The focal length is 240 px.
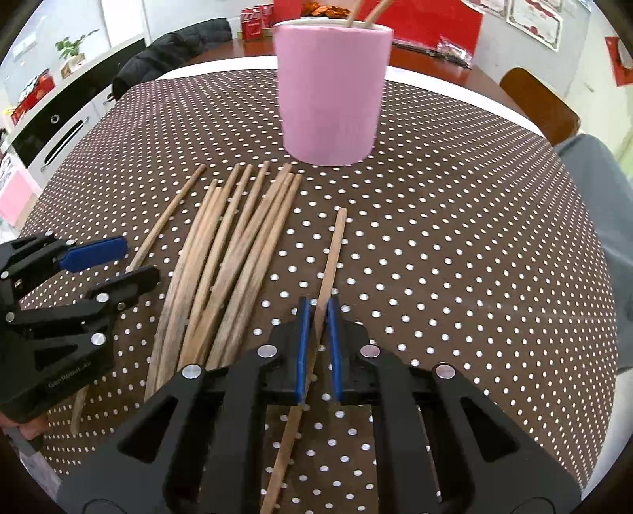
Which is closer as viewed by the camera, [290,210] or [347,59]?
[347,59]

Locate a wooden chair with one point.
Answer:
[538,103]

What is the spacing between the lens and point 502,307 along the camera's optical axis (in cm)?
12.5

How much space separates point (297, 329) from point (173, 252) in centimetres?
10.9

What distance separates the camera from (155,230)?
15.4 centimetres

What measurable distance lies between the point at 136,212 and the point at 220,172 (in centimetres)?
8.4

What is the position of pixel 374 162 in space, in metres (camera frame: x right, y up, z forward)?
(0.047, 0.067, 0.192)

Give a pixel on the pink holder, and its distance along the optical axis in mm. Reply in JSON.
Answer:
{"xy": [332, 91], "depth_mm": 133}

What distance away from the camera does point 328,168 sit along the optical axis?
187mm

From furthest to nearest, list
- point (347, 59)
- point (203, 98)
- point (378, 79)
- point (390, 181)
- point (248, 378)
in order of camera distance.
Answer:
point (203, 98), point (390, 181), point (378, 79), point (347, 59), point (248, 378)

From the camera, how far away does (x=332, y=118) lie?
0.496 ft

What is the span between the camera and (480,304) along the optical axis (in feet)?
0.42

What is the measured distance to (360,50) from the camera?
4.28 inches

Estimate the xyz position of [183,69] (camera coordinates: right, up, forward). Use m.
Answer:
(-0.298, 0.385, 0.376)

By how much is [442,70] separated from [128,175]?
606 mm

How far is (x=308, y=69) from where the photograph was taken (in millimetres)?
121

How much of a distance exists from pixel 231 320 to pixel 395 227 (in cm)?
11.6

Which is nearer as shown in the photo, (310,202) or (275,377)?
(275,377)

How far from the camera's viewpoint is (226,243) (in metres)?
0.15
